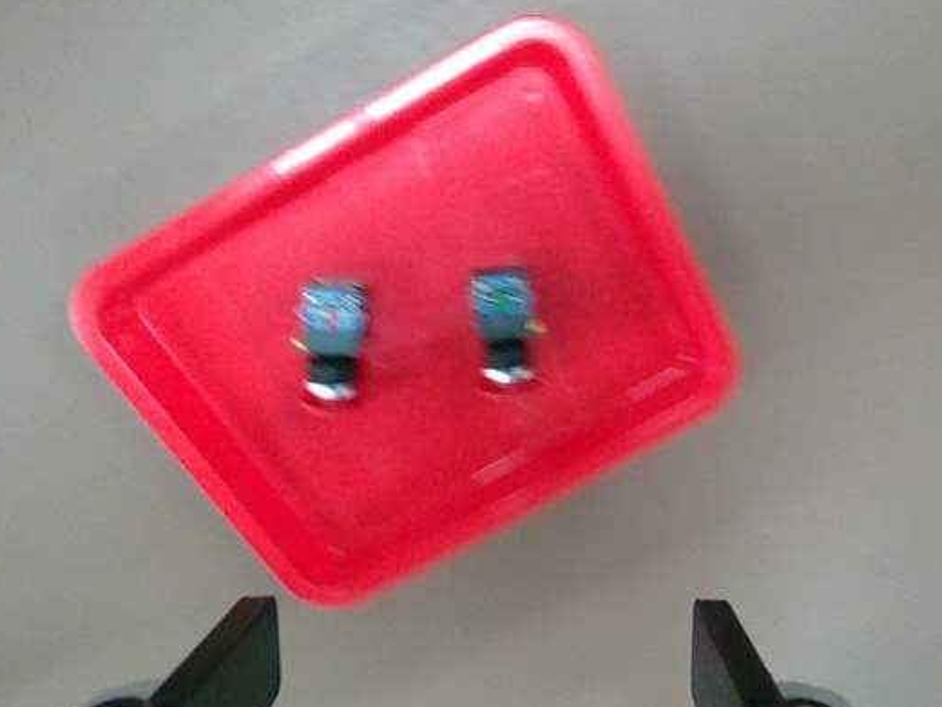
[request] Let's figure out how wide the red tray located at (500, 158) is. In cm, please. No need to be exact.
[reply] 33 centimetres
